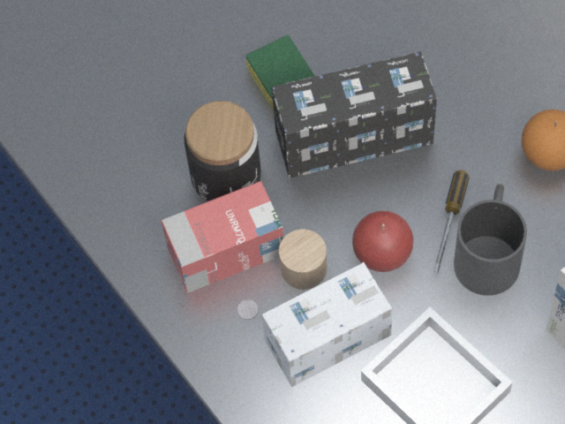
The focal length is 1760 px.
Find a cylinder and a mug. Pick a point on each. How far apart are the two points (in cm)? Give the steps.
Cylinder: at (303, 259), depth ≈ 192.5 cm
Mug: at (491, 241), depth ≈ 197.2 cm
Gap in the image plane ≈ 21.2 cm
Depth gap = 197.2 - 192.5 = 4.7 cm
Distance = √(gap in the image plane² + depth gap²) = √(21.2² + 4.7²) = 21.7 cm
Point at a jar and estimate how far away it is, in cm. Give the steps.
Pixel: (222, 149)
Edges: (213, 102), (230, 191)
Apparent span = √((230 - 213)² + (191 - 102)²) = 91 px
True span ≈ 10.3 cm
Depth = focal length · true span / apparent span = 1760 · 10.3 / 91 = 199.2 cm
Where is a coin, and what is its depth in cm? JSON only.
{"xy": [247, 309], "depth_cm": 195.0}
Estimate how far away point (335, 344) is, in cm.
186.9
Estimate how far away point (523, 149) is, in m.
1.991
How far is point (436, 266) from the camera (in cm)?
195.3
